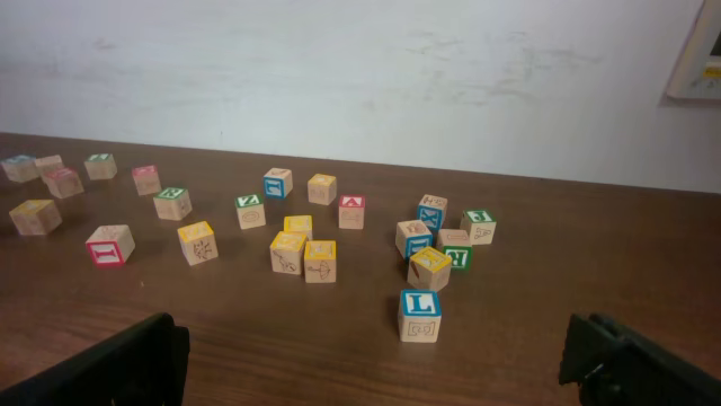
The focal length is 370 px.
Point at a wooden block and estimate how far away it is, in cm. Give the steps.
Position in the image: (110, 244)
Edge pixels: (109, 225), (111, 265)
Span in the image = √((111 − 109)² + (265 − 225)²) = 40 px
Physical span ≈ 4.2 cm
Distance from the camera = focal length × physical span ÷ span in the image = 370 × 4.2 ÷ 40 = 38.9 cm
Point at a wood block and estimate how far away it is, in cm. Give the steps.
Position in the image: (319, 261)
Edge pixels: (320, 240), (320, 282)
Span in the image = 282 − 240 = 42 px
Physical span ≈ 4.1 cm
Distance from the camera = focal length × physical span ÷ span in the image = 370 × 4.1 ÷ 42 = 36.1 cm
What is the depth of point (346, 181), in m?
0.573
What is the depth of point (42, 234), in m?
0.426
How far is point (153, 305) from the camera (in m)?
0.335
